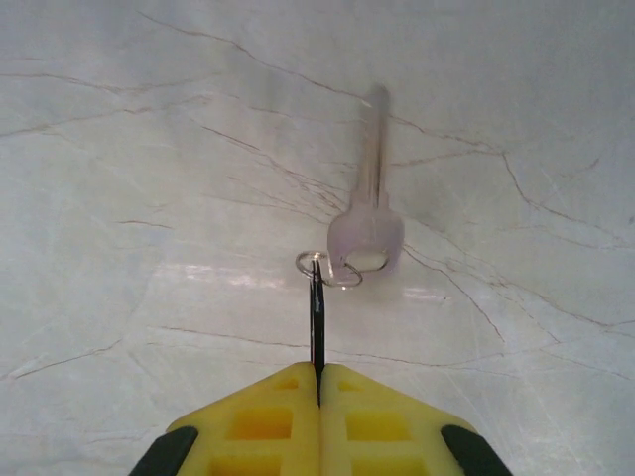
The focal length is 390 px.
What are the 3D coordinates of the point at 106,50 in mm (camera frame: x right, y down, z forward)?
(-58, -54, 109)

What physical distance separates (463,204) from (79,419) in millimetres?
166

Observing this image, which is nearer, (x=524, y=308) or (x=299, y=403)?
(x=299, y=403)

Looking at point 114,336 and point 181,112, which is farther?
point 114,336

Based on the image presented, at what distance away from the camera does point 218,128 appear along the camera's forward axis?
11.2 cm

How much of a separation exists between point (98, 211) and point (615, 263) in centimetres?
15.7

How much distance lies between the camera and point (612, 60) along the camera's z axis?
9.5 cm

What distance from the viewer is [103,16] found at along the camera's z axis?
107 mm

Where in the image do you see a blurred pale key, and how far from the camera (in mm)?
(368, 233), 116 mm

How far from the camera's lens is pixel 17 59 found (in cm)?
11.3

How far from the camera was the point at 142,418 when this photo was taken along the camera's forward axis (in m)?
0.151

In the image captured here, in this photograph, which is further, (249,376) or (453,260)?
(249,376)

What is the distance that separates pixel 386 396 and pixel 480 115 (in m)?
0.075

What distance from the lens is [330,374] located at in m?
0.083

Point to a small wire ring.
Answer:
(319,263)

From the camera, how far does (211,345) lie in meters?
0.136

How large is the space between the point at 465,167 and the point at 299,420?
0.079 meters

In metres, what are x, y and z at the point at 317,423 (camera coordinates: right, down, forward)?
(0.001, 0.031, 0.064)

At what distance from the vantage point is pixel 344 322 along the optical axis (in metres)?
0.127
